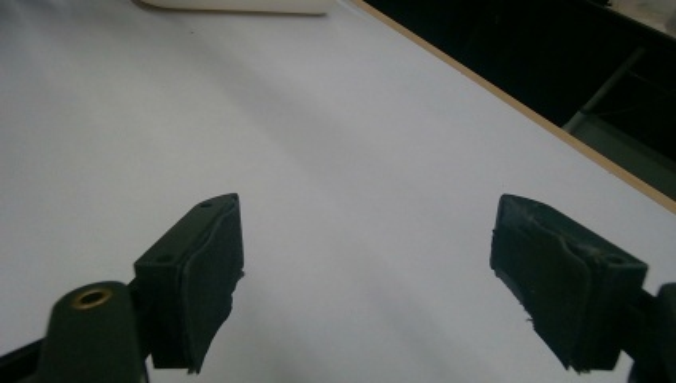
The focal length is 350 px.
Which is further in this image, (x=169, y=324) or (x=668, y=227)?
(x=668, y=227)

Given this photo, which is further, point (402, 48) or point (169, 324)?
point (402, 48)

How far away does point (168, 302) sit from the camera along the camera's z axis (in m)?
0.06

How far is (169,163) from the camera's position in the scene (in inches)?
7.55

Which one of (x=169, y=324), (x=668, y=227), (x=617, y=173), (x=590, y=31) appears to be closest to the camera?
(x=169, y=324)

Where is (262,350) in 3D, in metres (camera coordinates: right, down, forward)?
(-0.030, 0.063, 0.138)

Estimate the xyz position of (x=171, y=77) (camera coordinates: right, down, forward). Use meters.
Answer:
(-0.120, -0.083, 0.250)

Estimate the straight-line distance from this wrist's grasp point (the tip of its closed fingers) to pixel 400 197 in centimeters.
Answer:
12.4

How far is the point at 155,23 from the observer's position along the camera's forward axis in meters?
0.30

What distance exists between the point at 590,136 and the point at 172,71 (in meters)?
1.74

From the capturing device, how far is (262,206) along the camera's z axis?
0.624 ft

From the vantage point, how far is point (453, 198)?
24.8cm

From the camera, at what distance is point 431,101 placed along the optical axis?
0.36 meters

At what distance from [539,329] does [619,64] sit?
1698 mm

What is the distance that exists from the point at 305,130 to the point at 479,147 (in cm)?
16.6

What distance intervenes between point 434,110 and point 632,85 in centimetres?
154.0

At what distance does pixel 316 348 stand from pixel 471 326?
0.08 meters

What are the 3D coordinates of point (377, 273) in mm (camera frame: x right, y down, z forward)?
(21, 43, 182)

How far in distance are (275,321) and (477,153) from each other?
235 millimetres

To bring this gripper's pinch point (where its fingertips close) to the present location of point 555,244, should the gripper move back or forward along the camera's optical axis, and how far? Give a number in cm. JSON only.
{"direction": "back", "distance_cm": 3.9}

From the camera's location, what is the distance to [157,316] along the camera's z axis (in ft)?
0.21

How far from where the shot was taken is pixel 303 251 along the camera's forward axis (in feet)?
0.58

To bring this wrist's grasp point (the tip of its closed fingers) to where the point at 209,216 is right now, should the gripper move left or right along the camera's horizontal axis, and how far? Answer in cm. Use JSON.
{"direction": "left", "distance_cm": 3.9}

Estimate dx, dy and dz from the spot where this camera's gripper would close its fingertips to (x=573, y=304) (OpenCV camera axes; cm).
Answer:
(3.8, 1.6, -4.4)

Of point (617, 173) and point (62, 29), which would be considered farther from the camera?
point (617, 173)

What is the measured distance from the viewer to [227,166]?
0.20 meters

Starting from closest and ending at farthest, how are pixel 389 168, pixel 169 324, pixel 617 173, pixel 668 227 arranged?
1. pixel 169 324
2. pixel 389 168
3. pixel 668 227
4. pixel 617 173
